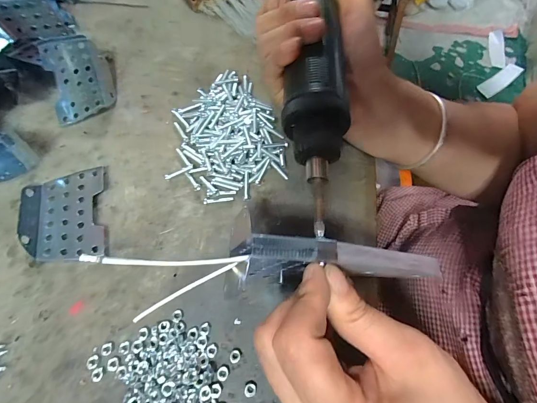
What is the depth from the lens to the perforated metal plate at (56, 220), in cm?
22.6
